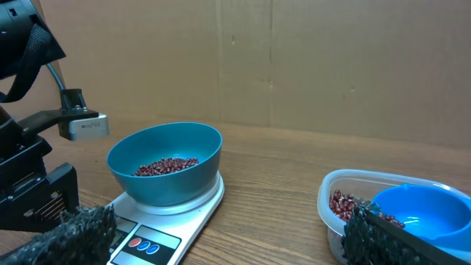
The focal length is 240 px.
**how much sideways and how much vertical for the gripper to target the scale at (159, 231)
A. right: 9.8 centimeters; up: 17.6 centimeters B. right: 9.8 centimeters; down: 17.6 centimeters C. left: 9.8 centimeters; up: 17.6 centimeters D. left: 9.8 centimeters; down: 17.6 centimeters**
D

**Give the straight-line distance between the small blue scoop at (432, 210) and the tool tip.
A. 16.5 centimeters B. 29.9 centimeters**
B

**If we only count the gripper's forward direction, how far is the scale at (159, 231) from the fingertips?
A. 24.0 centimeters B. 15.5 centimeters C. 10.0 centimeters**
B

